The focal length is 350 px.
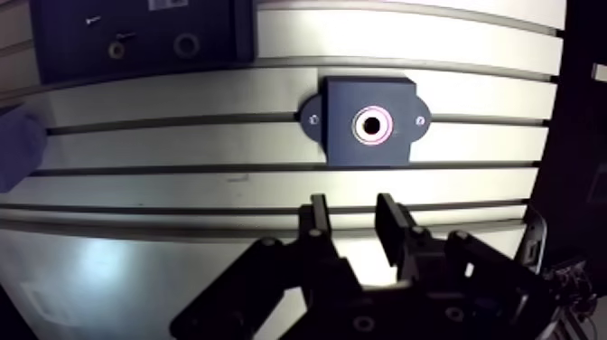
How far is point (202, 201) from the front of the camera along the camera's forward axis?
34.9 cm

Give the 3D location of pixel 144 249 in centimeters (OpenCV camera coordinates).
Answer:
(-16.6, 8.6, 36.3)

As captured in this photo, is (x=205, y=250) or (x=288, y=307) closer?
(x=205, y=250)

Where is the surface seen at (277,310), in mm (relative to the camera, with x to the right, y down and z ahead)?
(-16, 172, 412)

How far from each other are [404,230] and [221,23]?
0.216 m

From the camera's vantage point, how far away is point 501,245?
14.10 inches

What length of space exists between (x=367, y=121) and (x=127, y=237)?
0.936 feet

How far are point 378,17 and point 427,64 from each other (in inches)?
2.52

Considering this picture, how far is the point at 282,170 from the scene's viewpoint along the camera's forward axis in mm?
335

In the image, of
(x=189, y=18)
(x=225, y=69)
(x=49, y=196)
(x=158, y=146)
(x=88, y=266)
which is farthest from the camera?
(x=88, y=266)

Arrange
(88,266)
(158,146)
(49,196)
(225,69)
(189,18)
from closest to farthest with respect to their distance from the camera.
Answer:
(189,18)
(225,69)
(158,146)
(49,196)
(88,266)

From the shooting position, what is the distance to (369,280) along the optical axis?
388mm

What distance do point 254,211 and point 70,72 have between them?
9.31 inches

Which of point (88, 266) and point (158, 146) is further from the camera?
point (88, 266)

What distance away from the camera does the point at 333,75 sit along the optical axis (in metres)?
0.287

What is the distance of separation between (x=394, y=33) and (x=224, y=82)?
0.501 feet

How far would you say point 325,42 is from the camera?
274 millimetres

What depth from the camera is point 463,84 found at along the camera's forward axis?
0.287 meters

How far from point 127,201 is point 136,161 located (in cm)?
5.3

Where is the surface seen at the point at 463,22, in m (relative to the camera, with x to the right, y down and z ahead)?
(0.154, -0.135, 0.259)

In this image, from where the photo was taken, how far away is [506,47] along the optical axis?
266mm

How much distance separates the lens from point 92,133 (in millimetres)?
315

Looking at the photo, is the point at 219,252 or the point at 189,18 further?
the point at 219,252
